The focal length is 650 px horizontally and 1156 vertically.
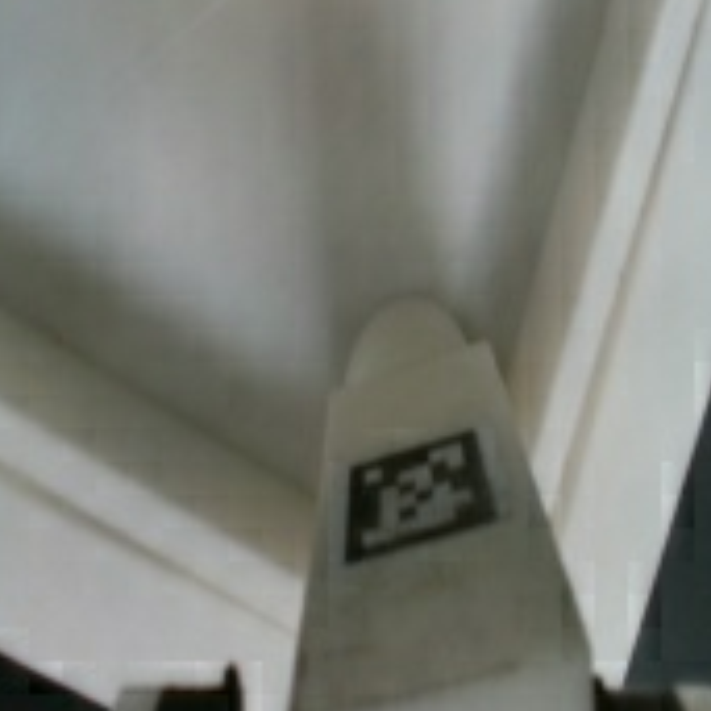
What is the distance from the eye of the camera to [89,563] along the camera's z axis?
130 mm

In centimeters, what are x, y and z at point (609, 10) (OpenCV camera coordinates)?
(5.3, -4.1, 13.9)

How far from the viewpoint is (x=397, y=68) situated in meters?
0.141

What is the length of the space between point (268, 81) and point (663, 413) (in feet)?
0.290

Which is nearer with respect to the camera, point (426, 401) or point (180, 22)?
point (426, 401)

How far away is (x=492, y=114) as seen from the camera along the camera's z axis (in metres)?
0.143

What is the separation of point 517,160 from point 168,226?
0.252ft

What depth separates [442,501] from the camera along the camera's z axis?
0.095 meters

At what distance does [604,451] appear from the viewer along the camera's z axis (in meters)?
0.127

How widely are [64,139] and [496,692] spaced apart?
11.4 cm

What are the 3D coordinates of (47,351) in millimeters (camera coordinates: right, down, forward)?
(-67, 0, 145)

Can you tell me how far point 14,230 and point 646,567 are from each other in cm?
13.9

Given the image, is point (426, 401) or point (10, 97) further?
point (10, 97)

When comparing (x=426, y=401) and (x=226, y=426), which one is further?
(x=226, y=426)

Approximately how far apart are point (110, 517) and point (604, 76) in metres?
0.110

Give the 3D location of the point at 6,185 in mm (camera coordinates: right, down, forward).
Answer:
(-74, -20, 143)

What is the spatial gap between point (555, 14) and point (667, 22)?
0.028 meters

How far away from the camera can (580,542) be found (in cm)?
13.0

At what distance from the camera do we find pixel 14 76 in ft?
0.458

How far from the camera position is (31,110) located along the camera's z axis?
141 millimetres

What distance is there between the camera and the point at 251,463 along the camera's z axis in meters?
0.152
